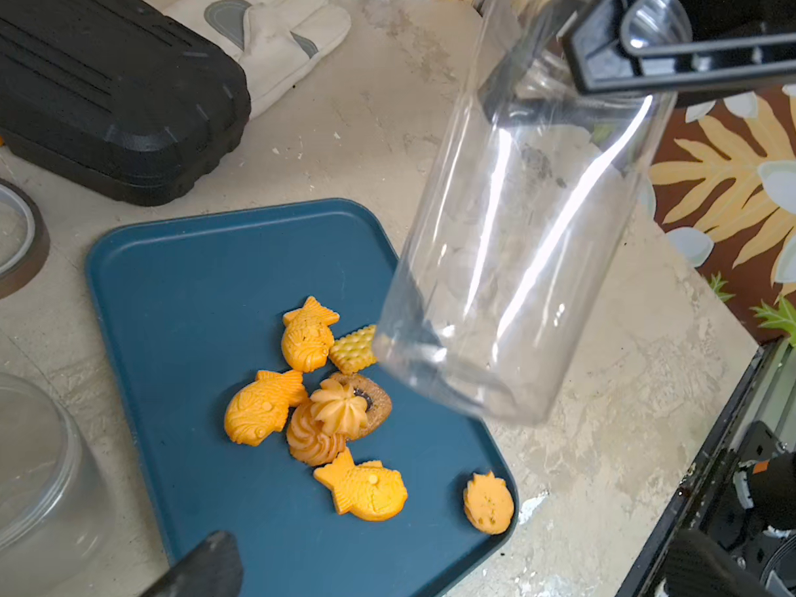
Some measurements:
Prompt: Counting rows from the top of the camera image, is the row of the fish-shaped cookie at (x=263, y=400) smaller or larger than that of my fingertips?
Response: Smaller.

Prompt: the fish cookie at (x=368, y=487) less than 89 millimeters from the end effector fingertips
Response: No.

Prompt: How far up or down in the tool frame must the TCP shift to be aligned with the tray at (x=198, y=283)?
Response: 4.3 centimeters down.

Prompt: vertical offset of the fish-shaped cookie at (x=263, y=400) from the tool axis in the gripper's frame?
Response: 9.3 centimeters down.

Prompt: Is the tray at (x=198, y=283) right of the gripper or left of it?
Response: Left.

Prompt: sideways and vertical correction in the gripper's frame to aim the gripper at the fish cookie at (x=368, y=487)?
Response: 5.8 centimeters left / 14.4 centimeters down.

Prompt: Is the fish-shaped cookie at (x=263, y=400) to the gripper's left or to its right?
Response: Left.

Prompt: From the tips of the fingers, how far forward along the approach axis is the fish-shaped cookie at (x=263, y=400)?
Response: 17.2 centimeters.

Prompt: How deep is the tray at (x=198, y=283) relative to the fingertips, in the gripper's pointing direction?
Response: 23.7 centimeters.

